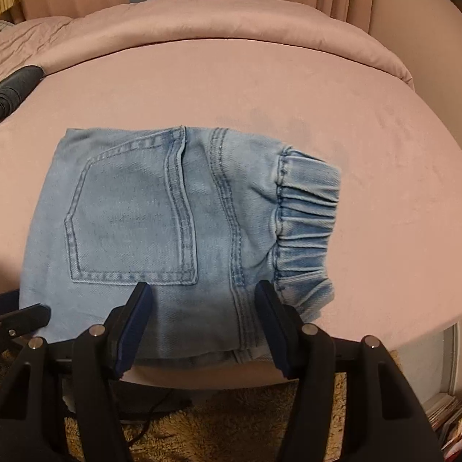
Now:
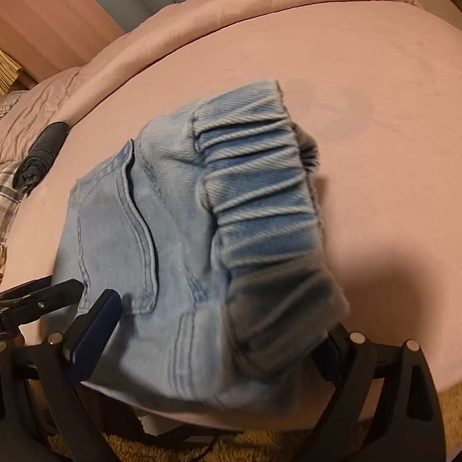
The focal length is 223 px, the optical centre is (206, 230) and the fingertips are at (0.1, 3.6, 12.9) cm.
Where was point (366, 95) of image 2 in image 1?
[347, 152]
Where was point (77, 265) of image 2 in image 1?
[62, 225]
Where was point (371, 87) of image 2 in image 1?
[352, 147]
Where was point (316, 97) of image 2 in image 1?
[311, 140]
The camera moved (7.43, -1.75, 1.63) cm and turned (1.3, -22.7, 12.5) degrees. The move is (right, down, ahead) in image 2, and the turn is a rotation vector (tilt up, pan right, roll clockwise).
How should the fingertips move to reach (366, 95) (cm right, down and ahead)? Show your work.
In image 1: (347, 152)
Lens distortion: too large to triangulate
Depth by eye ≈ 11.3 cm
Right of the camera ≈ 12.3 cm
Down from the camera ≈ -10.4 cm
Offset = (right, down, depth) - fingertips = (12.3, -10.4, 11.3) - (0.1, 3.6, 12.9) = (12.2, -14.0, -1.6) cm
If I closed now, would that point be between the fingertips? no
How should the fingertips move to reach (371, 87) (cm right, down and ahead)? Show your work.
In image 1: (352, 147)
Lens distortion: too large to triangulate
Depth by eye ≈ 11.2 cm
Right of the camera ≈ 13.3 cm
Down from the camera ≈ -11.5 cm
Offset = (right, down, depth) - fingertips = (13.3, -11.5, 11.2) - (0.1, 3.6, 12.9) = (13.2, -15.1, -1.7) cm
If I closed now, would that point be between the fingertips? no
